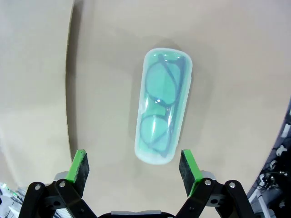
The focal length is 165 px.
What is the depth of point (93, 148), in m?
0.280
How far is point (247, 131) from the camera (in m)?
0.224
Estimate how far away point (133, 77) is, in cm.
22.5
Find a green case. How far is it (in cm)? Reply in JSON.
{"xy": [163, 105], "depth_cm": 20.9}
